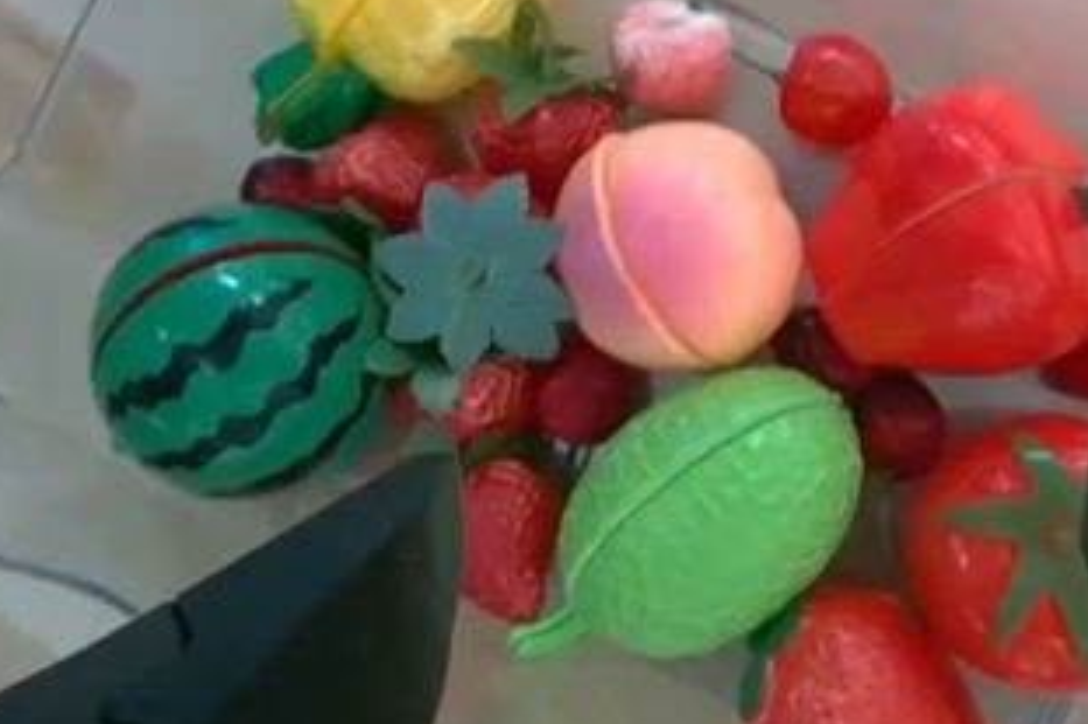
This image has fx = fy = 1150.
Which side of the tomato seen at <1026, 543>, right or left as the camera sees it, would you poke so that it slides closer to the green fruit seen at <711, 512>? Format: JSON
=> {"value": "right"}
If you stuck a marker halfway between the tomato seen at <1026, 543> and the striped melon seen at <239, 348>, which side of the marker would the striped melon seen at <239, 348> be on, right or left? Format: JSON
=> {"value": "left"}
A crop window is centered on the green fruit seen at <711, 512>. To re-center it on the striped melon seen at <239, 348>, which way should it slide, right or left? Format: JSON
=> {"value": "left"}
